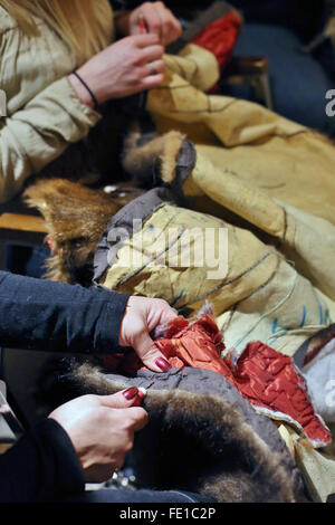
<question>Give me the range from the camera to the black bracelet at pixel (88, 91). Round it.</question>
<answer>It's about 0.93 m away.</answer>
